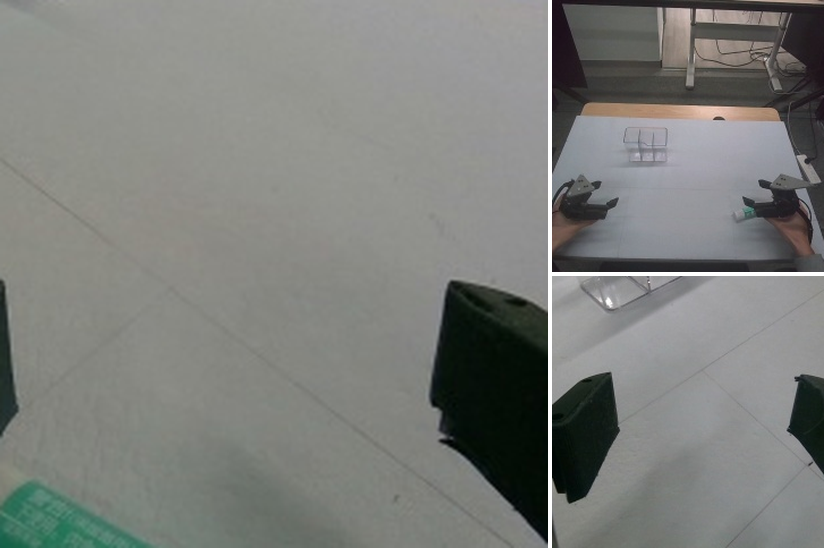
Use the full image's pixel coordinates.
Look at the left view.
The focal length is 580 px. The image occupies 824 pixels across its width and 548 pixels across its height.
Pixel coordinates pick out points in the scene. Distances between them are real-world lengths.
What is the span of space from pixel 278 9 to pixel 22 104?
0.15 m

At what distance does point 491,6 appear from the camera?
0.33 metres

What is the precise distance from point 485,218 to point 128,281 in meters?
0.13

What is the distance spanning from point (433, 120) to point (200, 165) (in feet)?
0.34

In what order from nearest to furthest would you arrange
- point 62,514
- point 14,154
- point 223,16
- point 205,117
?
point 62,514
point 14,154
point 205,117
point 223,16

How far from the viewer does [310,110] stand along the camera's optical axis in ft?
0.84

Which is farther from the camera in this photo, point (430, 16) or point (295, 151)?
point (430, 16)

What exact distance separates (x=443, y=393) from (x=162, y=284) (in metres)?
0.11

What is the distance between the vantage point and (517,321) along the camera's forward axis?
0.284 ft

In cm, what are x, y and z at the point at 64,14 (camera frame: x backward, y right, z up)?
(-29.5, -11.2, 14.0)

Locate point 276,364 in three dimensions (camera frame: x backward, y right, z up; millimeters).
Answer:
(-172, 0, -26)

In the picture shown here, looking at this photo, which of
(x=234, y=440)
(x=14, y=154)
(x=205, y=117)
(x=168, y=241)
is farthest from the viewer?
(x=205, y=117)

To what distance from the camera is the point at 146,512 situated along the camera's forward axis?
13.8 centimetres

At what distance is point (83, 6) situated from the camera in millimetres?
302

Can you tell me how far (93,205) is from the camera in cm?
20.6

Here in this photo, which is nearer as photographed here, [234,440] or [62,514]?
[62,514]

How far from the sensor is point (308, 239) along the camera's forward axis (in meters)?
0.21

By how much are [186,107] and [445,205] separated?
0.11 m

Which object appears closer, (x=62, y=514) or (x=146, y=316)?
(x=62, y=514)

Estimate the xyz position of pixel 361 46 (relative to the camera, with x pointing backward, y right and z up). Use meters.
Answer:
(-0.294, 0.041, 0.111)

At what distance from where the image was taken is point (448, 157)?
244mm

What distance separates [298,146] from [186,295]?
8.9 centimetres

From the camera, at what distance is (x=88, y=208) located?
20.4 centimetres
